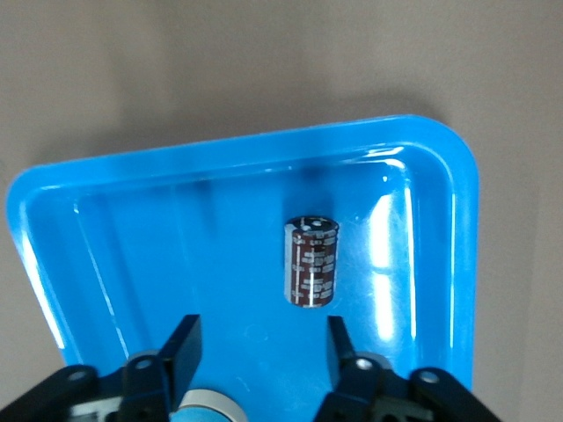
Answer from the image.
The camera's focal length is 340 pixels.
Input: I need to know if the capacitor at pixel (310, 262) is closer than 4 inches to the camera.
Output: no
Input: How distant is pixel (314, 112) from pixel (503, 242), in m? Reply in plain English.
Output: distance from pixel (503, 242) to pixel (314, 112) is roughly 0.133 metres
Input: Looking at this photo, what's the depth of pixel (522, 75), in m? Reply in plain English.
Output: Pixel (522, 75) sits 0.168 metres from the camera.
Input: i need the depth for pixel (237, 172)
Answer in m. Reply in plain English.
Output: The distance from the camera to pixel (237, 172) is 0.201 metres.
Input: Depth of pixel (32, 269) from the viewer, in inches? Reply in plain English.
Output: In camera coordinates, pixel (32, 269) has a depth of 8.4 inches.
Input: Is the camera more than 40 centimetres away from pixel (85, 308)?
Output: no
